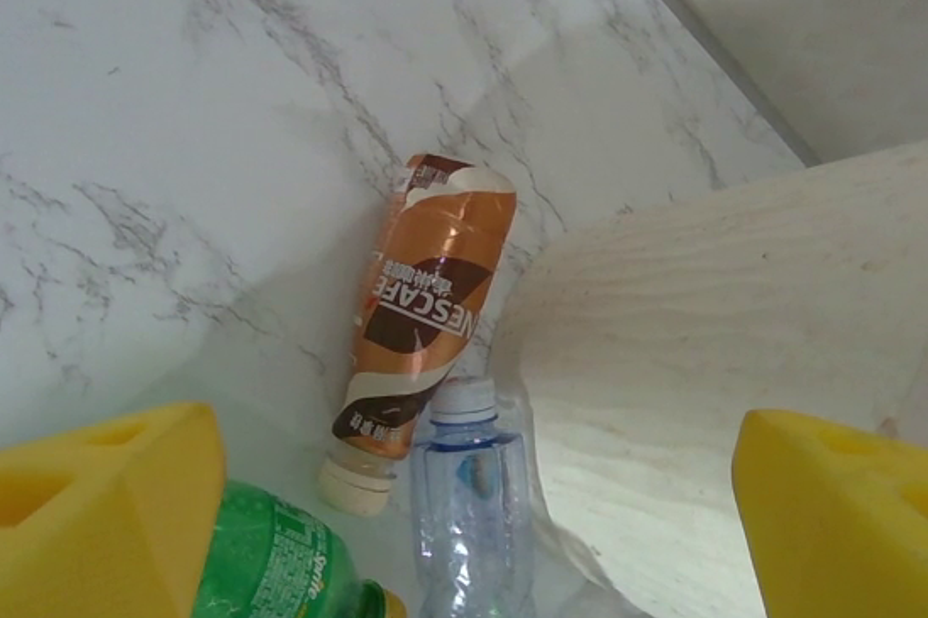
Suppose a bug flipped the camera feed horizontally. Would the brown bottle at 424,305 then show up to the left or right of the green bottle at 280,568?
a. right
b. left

b.

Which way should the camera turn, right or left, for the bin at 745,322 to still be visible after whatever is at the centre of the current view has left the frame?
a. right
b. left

a.

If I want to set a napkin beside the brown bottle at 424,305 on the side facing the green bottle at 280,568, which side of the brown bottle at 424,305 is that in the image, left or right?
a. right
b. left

b.

